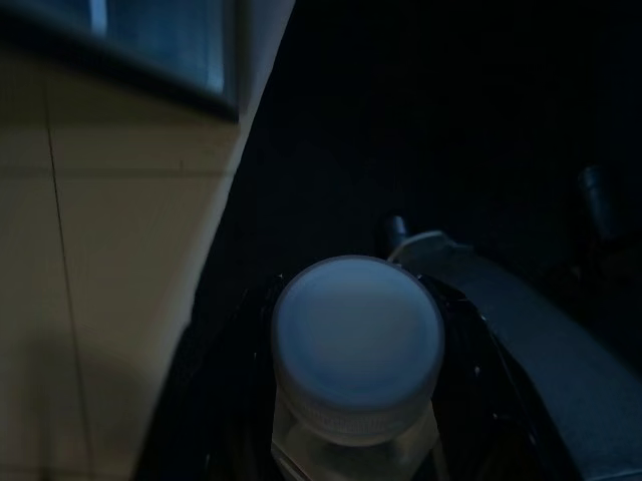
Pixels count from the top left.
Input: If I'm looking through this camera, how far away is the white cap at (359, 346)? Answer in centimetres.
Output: ~7.6 centimetres.
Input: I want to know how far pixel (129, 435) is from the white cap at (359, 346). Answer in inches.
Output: ~35.8 inches.
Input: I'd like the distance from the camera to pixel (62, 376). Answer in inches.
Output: ~31.4 inches.
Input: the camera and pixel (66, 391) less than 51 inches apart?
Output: Yep.
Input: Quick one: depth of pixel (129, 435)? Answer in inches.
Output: ~31.7 inches.
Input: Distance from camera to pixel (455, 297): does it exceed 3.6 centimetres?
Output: Yep.
